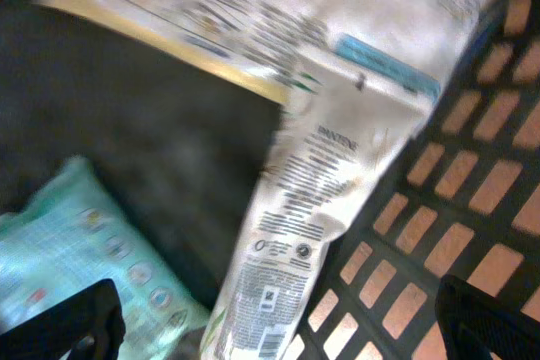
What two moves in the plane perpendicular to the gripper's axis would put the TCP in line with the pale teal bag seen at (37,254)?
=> Left 123 mm, down 34 mm
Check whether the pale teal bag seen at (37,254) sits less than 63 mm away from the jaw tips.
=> No
